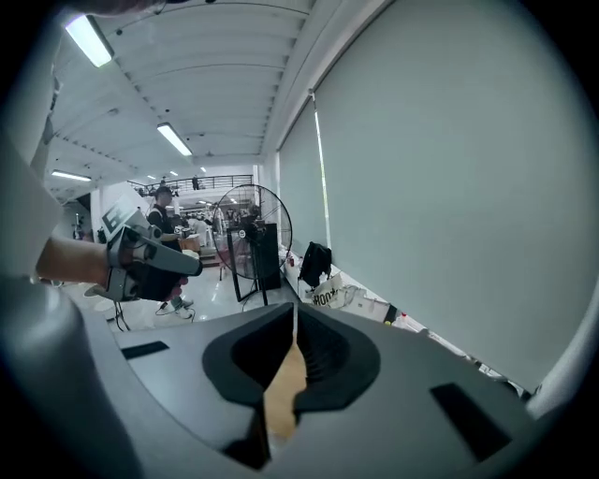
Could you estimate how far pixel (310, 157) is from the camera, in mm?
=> 1612 mm
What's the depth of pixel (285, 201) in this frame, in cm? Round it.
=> 274 cm
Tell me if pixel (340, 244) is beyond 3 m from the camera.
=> no
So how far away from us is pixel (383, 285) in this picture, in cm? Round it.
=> 86 cm
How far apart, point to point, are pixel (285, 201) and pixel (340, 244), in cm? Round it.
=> 174 cm
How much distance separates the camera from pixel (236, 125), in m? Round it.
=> 2.24 m
